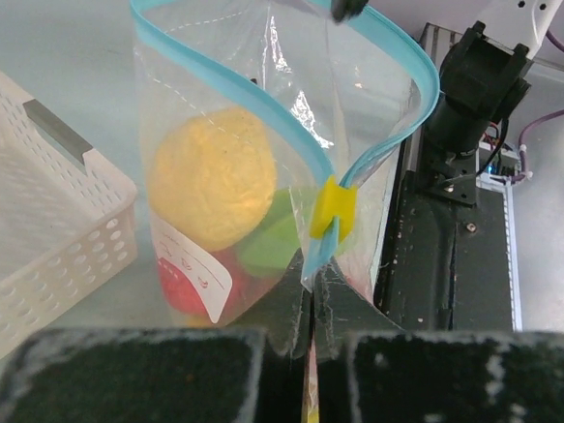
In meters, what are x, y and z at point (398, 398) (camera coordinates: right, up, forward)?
(0.009, -0.014, 0.031)

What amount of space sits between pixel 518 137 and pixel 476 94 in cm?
18.0

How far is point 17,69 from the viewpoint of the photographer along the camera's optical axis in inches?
20.14

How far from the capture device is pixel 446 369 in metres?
0.03

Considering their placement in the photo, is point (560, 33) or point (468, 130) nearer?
point (468, 130)

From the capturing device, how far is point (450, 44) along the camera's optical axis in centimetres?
68.0

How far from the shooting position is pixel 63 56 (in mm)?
537

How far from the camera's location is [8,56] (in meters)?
0.52

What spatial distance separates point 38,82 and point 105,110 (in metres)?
0.09

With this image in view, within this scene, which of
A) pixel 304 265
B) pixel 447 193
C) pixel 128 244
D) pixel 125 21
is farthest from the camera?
pixel 125 21

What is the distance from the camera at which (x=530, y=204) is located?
0.46m

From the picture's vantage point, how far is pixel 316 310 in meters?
0.09

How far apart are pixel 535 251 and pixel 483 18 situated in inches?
9.70

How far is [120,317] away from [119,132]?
0.22 meters

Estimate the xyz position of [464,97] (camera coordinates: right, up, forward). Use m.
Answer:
(0.192, 0.120, 0.417)

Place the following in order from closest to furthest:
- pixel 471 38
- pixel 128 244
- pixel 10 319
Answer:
pixel 10 319
pixel 128 244
pixel 471 38

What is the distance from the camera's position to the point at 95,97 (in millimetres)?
497

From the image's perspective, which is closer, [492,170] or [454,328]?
[454,328]

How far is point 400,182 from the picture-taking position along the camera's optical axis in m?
0.48

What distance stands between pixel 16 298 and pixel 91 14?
0.47 m

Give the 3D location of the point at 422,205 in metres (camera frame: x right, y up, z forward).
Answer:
(0.154, 0.006, 0.444)

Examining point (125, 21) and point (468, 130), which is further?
point (125, 21)

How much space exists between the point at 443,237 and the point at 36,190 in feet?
1.30
